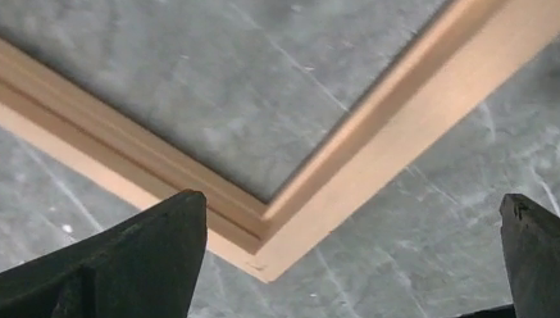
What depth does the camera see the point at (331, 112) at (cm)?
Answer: 18.9 centimetres
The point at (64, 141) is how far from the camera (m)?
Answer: 0.232 metres
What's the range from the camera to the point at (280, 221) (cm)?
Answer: 21.9 centimetres
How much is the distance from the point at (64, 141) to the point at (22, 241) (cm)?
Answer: 15.8 centimetres
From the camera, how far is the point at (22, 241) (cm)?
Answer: 36.3 centimetres
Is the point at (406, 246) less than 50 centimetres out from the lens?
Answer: yes
